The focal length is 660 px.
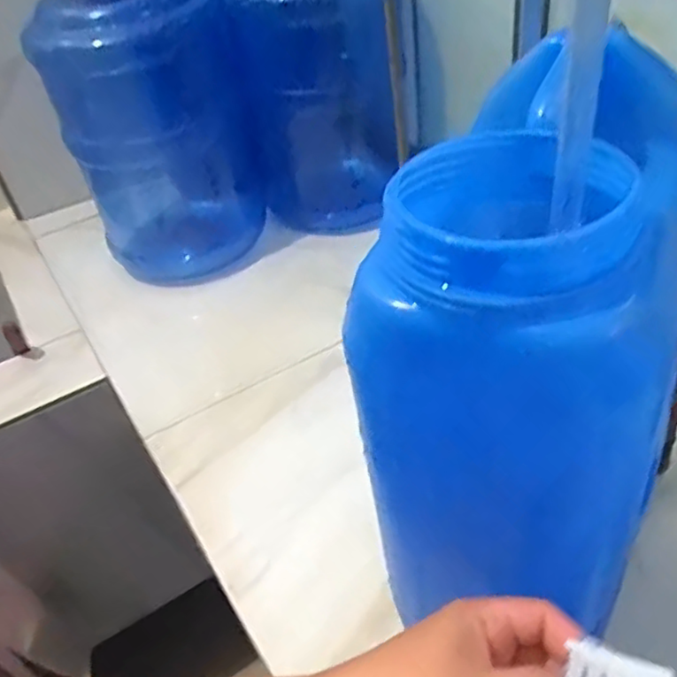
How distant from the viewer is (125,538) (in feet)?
3.417

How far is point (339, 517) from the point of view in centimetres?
66.0

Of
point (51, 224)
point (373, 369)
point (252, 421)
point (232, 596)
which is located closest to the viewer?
point (373, 369)

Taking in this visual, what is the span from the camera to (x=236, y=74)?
910mm

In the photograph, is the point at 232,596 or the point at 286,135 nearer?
the point at 232,596

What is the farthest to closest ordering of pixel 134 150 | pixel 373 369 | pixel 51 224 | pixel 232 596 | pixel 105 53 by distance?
pixel 51 224 → pixel 134 150 → pixel 105 53 → pixel 232 596 → pixel 373 369

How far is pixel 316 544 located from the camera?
647 mm

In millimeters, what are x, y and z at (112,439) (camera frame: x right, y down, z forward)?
(-321, 146, 947)

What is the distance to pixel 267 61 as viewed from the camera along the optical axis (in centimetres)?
92.4

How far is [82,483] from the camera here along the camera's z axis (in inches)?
37.57

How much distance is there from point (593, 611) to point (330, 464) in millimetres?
333

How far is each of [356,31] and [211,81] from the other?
8.85 inches

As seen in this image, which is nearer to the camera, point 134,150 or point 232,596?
point 232,596

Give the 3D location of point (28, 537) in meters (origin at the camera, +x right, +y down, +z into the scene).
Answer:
(-0.447, 0.290, 0.955)

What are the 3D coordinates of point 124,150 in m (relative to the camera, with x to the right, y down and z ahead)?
(-0.308, -0.269, 0.985)

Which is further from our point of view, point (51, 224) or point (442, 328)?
point (51, 224)

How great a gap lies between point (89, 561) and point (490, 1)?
3.564 ft

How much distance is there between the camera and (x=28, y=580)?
995 mm

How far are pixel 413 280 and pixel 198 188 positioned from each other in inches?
33.28

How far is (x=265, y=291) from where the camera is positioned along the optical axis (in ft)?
3.549

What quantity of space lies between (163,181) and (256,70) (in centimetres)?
25.1

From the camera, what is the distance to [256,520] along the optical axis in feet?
2.196

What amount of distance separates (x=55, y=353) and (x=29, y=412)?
10.9 centimetres
